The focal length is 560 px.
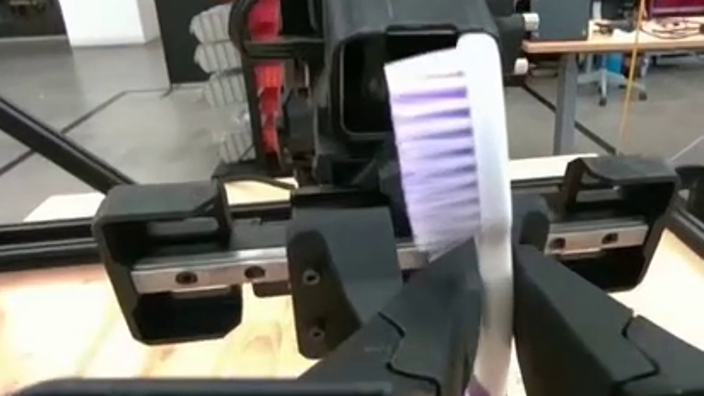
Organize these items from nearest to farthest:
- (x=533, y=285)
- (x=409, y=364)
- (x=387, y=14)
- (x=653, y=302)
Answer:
(x=409, y=364)
(x=533, y=285)
(x=387, y=14)
(x=653, y=302)

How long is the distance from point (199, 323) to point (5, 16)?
607.5 centimetres

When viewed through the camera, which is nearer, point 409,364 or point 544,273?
point 409,364

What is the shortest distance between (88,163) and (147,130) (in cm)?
326.7

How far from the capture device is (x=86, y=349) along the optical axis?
1.561 ft

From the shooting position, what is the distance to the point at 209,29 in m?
2.610

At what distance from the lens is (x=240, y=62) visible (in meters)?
2.613

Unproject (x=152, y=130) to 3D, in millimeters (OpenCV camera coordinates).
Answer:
(-1226, -427, 3636)

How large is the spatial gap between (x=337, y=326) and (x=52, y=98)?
466.9 cm

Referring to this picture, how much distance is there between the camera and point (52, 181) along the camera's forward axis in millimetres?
3126

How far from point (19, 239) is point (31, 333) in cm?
16.3

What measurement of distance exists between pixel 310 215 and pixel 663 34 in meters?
2.460

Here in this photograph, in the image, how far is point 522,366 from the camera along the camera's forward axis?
0.299 feet

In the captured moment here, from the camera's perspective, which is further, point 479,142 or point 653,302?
point 653,302

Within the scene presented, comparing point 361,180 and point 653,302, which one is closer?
point 361,180

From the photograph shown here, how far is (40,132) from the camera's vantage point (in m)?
0.545

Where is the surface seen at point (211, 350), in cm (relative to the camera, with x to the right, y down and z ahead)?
(-10.7, 11.9, 45.5)

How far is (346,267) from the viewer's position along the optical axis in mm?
149

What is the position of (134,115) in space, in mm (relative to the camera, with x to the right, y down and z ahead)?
(-1468, -572, 3981)

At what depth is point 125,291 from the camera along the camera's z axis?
0.171 meters

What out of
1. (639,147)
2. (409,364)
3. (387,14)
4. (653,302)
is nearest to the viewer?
(409,364)

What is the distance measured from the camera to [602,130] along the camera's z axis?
328.6 centimetres

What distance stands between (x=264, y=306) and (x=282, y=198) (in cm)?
18.2
